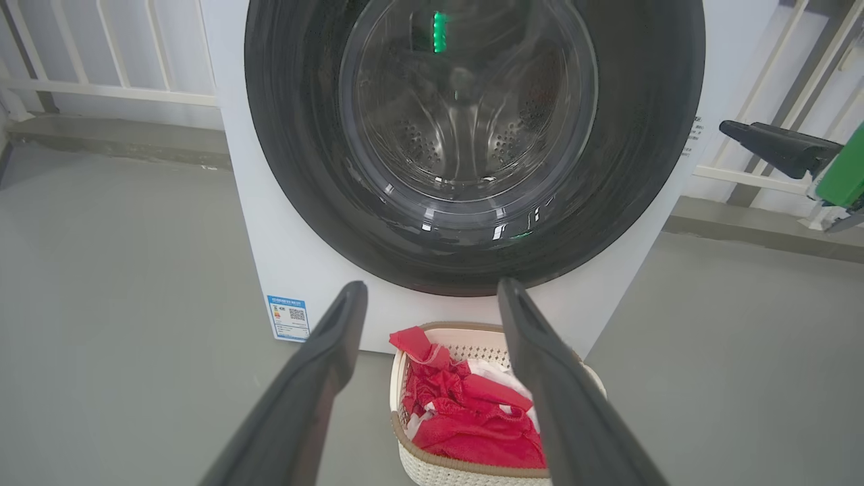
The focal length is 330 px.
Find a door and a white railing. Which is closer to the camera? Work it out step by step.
Door: pixel (296, 168), depth ≈ 40.3 cm
White railing: pixel (102, 88), depth ≈ 121.6 cm
Comparison: 40.3 < 121.6
Closer: door
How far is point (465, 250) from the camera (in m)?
0.467
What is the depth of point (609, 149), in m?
0.375
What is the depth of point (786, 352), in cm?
82.0
